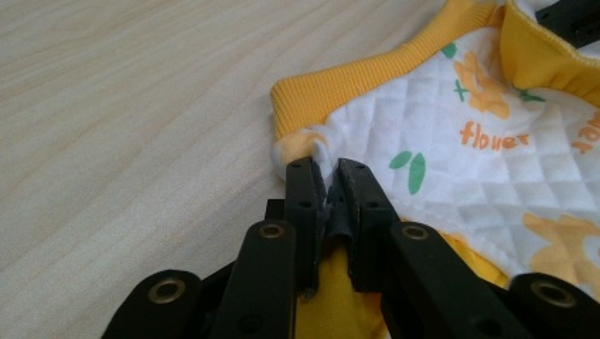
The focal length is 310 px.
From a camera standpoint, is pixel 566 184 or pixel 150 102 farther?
pixel 150 102

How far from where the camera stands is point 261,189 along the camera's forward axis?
0.115m

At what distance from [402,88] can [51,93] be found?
0.435 ft

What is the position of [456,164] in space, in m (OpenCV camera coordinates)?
(0.051, -0.002, 0.099)

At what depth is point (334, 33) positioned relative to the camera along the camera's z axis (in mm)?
147

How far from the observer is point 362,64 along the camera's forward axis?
0.110 m

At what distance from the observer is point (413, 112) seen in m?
0.103

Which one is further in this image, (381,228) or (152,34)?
(152,34)

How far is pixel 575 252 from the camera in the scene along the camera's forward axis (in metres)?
0.084

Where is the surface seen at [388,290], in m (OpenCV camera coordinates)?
(0.020, 0.028, 0.070)

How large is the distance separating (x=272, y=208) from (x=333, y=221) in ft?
0.056

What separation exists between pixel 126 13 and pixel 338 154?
118 millimetres

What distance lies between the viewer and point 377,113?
102mm

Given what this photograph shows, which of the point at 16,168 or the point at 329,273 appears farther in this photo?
the point at 16,168

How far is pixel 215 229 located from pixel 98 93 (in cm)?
7.3

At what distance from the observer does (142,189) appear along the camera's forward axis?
0.109m

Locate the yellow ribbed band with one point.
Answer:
[333,99]

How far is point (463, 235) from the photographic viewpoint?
8.5cm
